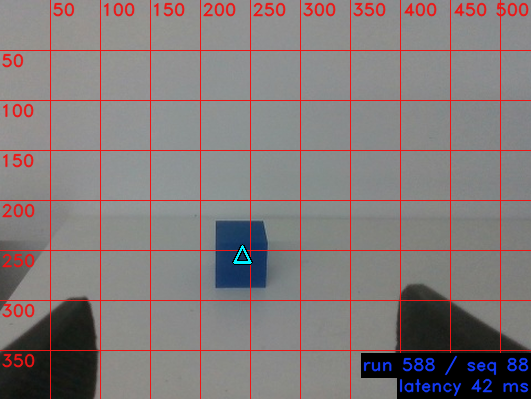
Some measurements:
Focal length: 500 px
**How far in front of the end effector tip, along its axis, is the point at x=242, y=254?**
325mm from the fingertips.

